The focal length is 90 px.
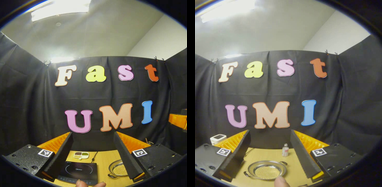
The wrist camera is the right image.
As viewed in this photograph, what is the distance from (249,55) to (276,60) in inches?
15.00

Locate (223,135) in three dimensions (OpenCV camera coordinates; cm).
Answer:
(-71.1, 55.3, 62.0)

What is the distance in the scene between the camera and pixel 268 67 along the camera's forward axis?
86.9 centimetres

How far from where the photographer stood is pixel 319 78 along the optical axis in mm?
913

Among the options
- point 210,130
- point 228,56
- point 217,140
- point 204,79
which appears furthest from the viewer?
point 228,56

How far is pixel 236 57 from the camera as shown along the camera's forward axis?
2.847ft

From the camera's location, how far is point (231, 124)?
2.228 feet

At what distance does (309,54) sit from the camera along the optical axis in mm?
972

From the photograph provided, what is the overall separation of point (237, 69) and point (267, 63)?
368 millimetres

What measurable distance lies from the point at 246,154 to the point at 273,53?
136.2 centimetres

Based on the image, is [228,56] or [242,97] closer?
[242,97]

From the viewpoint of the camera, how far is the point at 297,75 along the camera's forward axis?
34.75 inches

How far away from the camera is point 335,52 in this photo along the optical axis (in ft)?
3.158

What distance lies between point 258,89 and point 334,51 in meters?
1.266

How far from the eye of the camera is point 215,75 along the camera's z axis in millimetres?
697

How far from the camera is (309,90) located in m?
0.871

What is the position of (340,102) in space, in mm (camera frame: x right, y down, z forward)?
(676, 116, 905)

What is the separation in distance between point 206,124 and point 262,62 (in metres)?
1.102

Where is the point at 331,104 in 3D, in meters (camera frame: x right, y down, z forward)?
(0.509, 0.138, 0.876)

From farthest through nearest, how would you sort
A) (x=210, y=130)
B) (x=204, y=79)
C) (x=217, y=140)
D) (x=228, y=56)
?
(x=228, y=56) → (x=204, y=79) → (x=210, y=130) → (x=217, y=140)

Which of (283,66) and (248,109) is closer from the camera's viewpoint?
(248,109)

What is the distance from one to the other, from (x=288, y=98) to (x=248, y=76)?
50.5 centimetres

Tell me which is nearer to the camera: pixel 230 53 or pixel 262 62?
pixel 262 62
